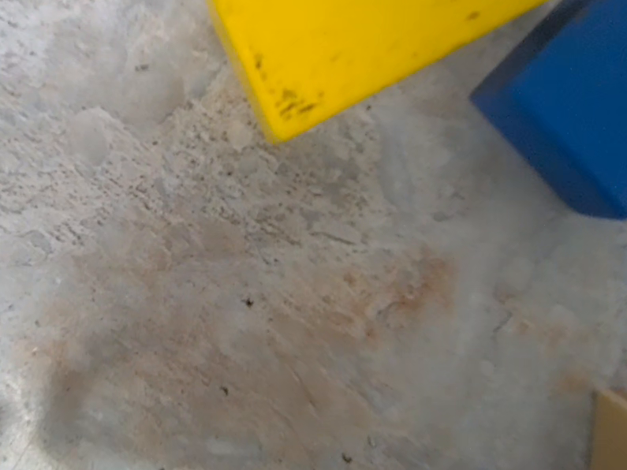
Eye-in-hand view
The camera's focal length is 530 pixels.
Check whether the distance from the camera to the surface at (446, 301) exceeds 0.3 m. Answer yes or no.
No.
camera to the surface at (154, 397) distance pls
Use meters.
Close to 0.109 m.
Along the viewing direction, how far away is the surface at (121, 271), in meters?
Roughly 0.105 m.
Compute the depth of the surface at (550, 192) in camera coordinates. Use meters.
The depth is 0.115 m.
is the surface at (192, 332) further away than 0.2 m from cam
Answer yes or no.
No.
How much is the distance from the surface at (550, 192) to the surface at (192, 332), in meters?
Straight line: 0.075 m.
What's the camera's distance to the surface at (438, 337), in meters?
Looks like 0.115 m.
